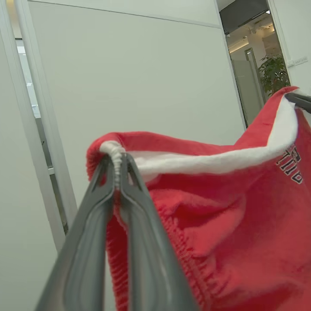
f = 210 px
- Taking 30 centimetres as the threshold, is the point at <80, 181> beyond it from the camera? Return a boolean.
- true
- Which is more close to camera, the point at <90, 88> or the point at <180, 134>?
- the point at <90, 88>
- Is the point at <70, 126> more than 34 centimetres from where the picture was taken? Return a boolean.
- true
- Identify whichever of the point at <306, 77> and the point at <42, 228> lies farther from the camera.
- the point at <306, 77>
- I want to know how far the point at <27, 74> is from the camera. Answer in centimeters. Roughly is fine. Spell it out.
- fifty-one centimetres
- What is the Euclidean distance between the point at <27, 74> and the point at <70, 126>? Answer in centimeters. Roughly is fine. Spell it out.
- eighteen centimetres
